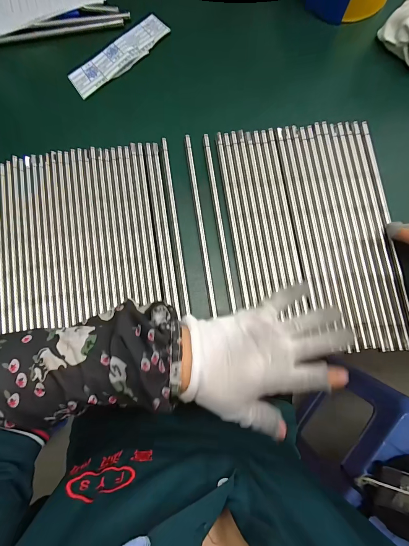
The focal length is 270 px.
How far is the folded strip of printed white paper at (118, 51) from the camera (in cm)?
33.1
